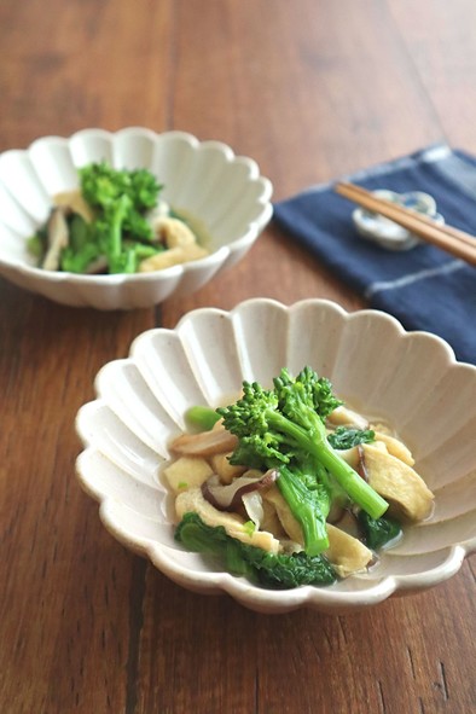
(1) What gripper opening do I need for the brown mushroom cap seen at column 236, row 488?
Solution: 1.0 cm
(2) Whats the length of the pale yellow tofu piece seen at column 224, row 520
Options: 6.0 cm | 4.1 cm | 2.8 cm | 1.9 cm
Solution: 4.1 cm
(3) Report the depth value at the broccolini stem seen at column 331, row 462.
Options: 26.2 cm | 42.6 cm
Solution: 42.6 cm
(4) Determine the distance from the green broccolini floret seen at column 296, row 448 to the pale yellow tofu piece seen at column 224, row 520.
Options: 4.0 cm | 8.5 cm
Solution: 4.0 cm
